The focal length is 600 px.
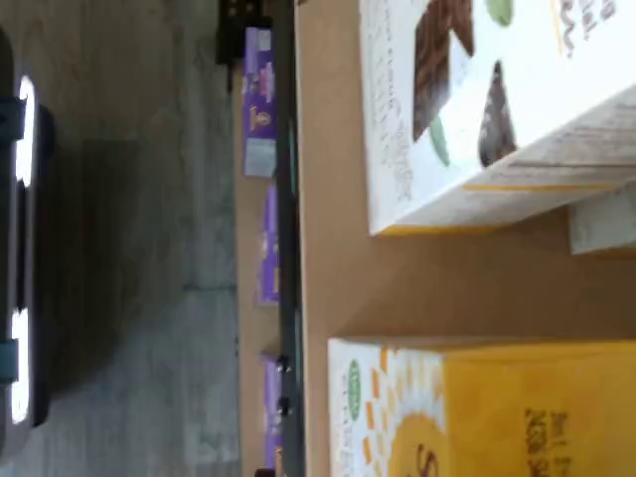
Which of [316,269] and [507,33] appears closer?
[507,33]

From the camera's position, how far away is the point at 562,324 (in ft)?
0.869

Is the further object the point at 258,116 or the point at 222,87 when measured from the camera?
the point at 222,87

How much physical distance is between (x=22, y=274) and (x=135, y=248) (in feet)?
1.005

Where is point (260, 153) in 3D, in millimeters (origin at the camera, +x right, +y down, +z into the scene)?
(-87, -127, 795)

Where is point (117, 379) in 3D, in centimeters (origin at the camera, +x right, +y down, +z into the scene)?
(-31.7, 19.7, 91.6)

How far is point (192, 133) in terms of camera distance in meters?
0.990

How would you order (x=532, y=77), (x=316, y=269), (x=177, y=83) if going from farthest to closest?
(x=177, y=83)
(x=316, y=269)
(x=532, y=77)

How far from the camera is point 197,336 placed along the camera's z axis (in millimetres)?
945

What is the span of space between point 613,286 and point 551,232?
0.122 ft

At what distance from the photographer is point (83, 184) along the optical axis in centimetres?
94.5

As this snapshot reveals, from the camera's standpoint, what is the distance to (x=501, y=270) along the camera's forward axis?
0.867ft

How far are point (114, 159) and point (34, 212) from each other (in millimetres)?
275

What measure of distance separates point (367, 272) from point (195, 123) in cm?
80.5

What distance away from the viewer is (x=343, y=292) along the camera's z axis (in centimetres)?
25.3

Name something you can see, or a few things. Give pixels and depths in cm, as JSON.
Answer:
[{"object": "cookie carton", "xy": [478, 98], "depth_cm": 14.8}, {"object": "small white box", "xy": [608, 221], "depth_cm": 24.7}]

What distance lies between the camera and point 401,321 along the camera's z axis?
254mm

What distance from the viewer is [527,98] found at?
0.127 m
